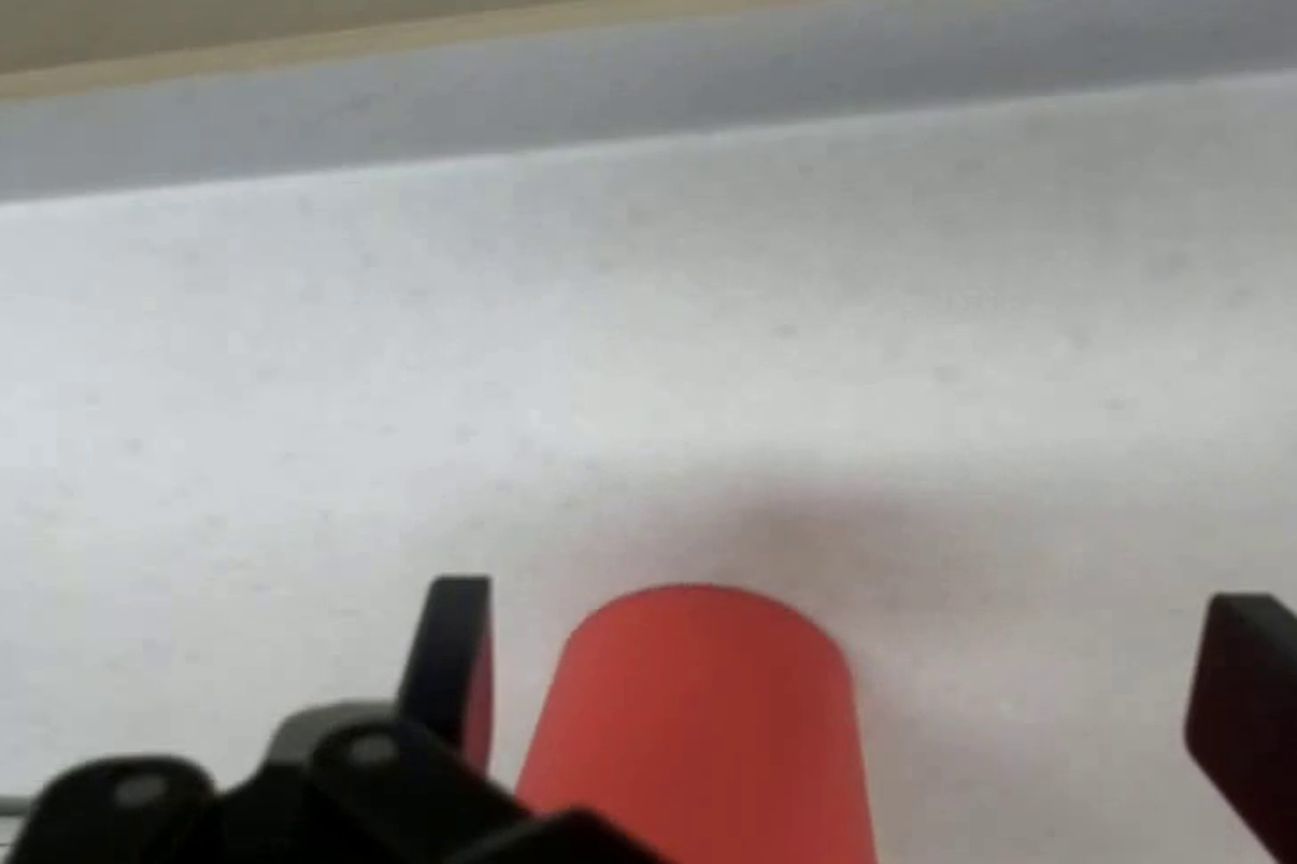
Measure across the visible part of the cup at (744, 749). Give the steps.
Actual size ≈ 6.2 cm
Edge pixels: (560, 657), (870, 812)
Size in pixels = √((870 - 560)² + (812 - 657)²) = 347 px
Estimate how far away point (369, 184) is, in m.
0.20
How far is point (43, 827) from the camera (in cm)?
10.3
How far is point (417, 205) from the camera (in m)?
0.20
